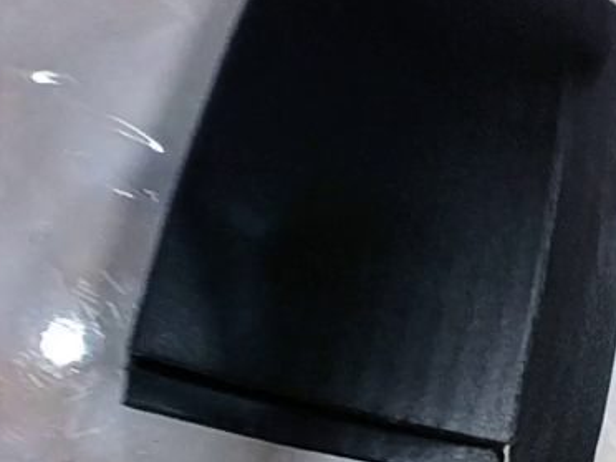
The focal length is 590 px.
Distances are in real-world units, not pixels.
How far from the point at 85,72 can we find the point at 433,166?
0.294 feet

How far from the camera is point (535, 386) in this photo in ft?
0.377

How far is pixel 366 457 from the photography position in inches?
4.25

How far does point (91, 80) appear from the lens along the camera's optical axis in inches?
5.49

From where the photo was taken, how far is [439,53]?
0.411 feet

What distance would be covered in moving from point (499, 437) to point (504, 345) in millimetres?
20

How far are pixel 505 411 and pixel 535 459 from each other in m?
0.014

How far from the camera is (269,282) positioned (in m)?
0.110

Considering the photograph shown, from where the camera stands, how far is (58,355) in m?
0.127

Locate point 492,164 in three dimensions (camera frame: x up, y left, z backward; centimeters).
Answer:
(1.5, -4.0, -12.2)

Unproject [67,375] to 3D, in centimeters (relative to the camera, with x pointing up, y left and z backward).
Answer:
(-3.3, 5.7, -12.7)

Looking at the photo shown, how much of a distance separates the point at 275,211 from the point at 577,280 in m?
0.068

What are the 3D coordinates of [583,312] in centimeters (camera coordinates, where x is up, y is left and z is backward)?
(-1.8, -6.2, -12.0)

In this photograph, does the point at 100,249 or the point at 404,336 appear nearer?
the point at 404,336

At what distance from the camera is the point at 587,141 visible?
128mm

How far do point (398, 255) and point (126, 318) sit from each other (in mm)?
65

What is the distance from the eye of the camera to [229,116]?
4.58 inches

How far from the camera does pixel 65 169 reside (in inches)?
5.30

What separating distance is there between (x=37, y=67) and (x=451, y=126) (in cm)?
10.4

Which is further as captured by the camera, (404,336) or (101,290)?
(101,290)
